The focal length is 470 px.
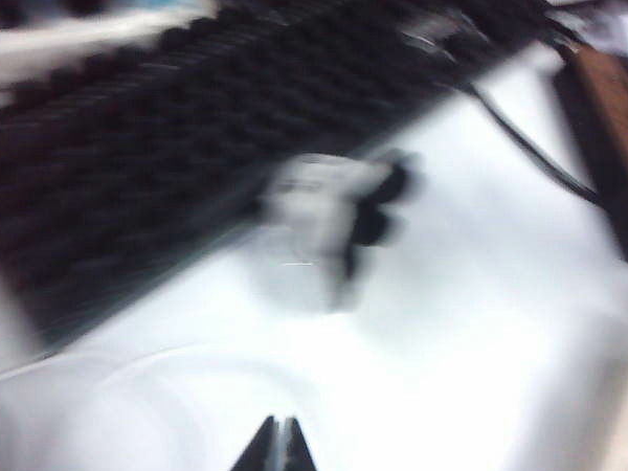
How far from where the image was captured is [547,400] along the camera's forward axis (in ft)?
0.916

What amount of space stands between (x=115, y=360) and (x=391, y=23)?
27.9cm

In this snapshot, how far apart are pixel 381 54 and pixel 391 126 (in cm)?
5.0

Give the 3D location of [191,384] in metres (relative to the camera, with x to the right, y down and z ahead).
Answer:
(-0.062, 0.075, 0.241)

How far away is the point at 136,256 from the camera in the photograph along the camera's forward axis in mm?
233

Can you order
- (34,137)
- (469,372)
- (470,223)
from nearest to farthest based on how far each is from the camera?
1. (34,137)
2. (469,372)
3. (470,223)

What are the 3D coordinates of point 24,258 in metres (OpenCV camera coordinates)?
(-0.131, 0.010, 0.221)

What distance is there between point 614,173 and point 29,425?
39.7cm

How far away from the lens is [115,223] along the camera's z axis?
23.7cm

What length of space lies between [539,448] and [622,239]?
170mm

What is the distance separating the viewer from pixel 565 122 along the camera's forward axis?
395mm

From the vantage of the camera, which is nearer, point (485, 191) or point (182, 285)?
point (182, 285)

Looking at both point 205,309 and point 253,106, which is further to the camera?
point 253,106

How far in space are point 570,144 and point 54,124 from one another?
1.216 feet

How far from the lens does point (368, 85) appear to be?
311 mm

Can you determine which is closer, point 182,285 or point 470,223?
point 182,285

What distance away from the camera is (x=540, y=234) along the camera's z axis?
336mm

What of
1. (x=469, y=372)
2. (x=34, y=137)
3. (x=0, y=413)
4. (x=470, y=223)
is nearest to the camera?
(x=0, y=413)

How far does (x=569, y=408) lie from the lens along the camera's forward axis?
280mm

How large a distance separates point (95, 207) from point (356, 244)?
0.429 feet

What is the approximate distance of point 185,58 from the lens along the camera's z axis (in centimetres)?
28.7

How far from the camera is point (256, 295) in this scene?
0.886 feet

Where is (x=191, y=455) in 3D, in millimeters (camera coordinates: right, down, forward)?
(-58, 104, 227)
